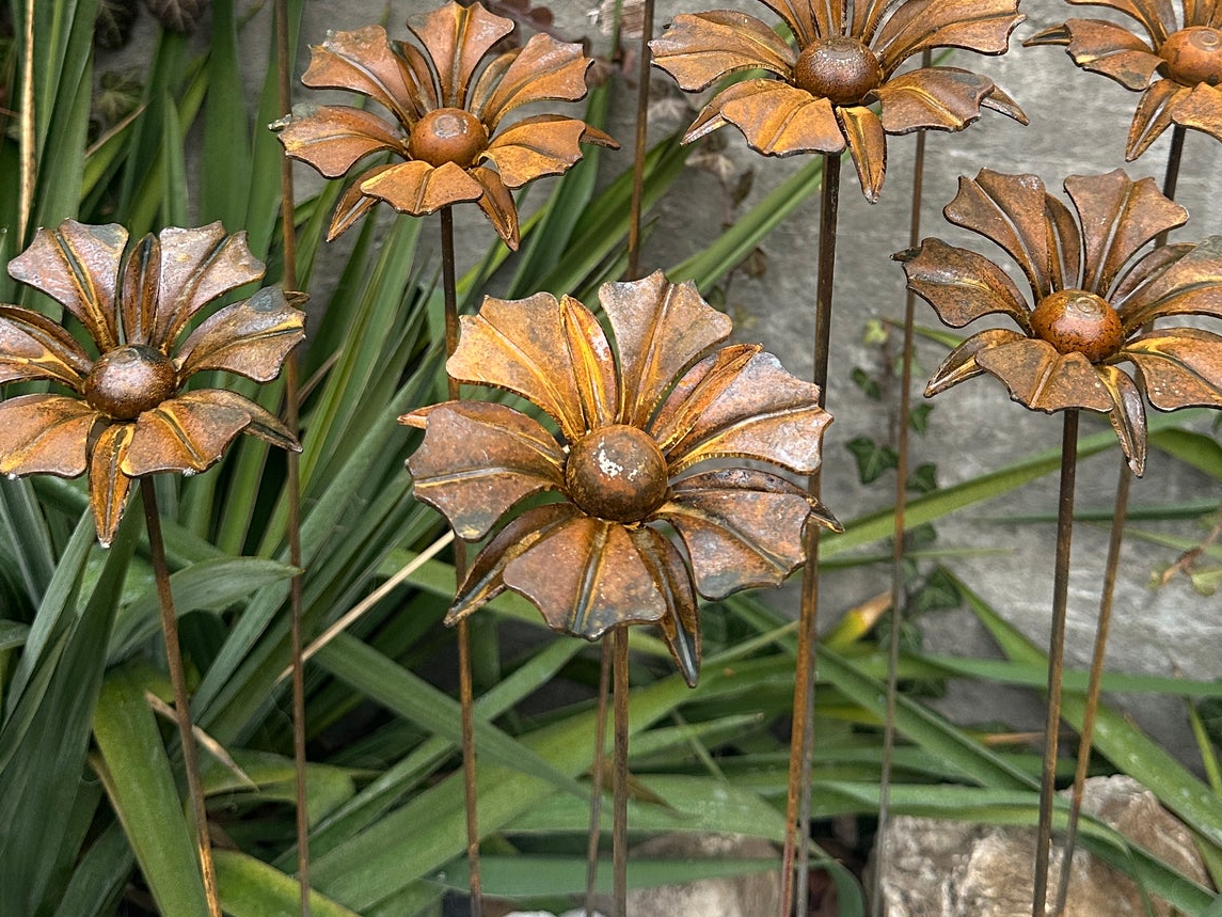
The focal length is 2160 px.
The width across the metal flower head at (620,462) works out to 11.9 centimetres.
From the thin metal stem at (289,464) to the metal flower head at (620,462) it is 17.3 centimetres.
